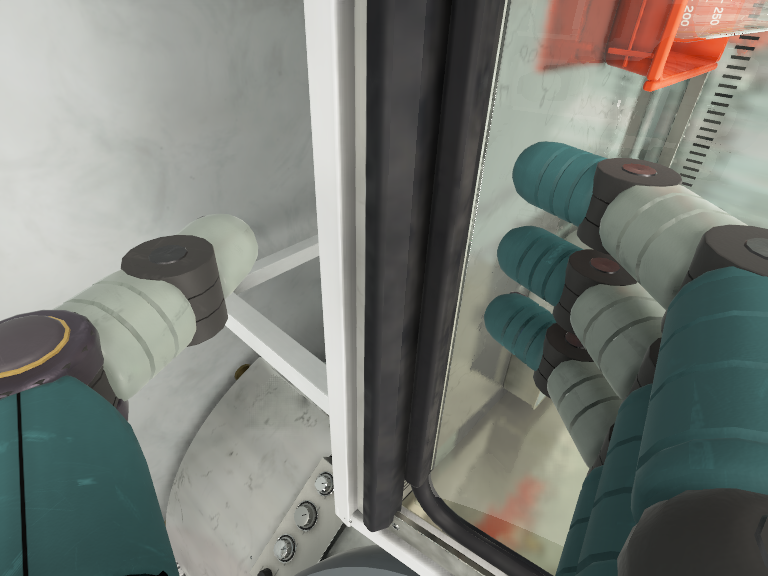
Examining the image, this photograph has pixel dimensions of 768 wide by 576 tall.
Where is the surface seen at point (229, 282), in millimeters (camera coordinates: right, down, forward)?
(-61, -2, 178)

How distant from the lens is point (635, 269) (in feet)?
0.43

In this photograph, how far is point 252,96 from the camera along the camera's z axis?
105.7 cm

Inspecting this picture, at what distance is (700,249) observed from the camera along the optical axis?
0.356 ft

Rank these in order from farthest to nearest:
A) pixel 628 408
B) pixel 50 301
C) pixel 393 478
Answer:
pixel 50 301 > pixel 393 478 > pixel 628 408

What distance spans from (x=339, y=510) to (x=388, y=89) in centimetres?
62.5

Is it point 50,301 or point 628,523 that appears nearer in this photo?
point 628,523

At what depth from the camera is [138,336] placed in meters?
0.14

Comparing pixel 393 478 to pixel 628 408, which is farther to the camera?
pixel 393 478

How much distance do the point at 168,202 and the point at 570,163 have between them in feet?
3.38

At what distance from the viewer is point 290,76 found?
3.632 feet

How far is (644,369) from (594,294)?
36 mm

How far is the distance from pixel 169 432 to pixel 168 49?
100.0 cm

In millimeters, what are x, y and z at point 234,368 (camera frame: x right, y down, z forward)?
(-460, 247, 1391)

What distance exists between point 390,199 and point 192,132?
825mm

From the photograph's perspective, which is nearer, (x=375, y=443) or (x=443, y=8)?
(x=443, y=8)

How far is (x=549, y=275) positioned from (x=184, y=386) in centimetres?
129.6

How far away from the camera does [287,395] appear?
1297 mm

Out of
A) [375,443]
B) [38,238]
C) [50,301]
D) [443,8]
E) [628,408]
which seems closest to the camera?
[628,408]

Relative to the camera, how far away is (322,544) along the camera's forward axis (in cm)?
105.4

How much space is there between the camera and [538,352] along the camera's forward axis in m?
0.20

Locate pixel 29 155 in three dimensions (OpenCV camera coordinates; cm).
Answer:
(-62.5, -23.4, 79.8)

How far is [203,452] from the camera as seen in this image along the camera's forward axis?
4.302ft
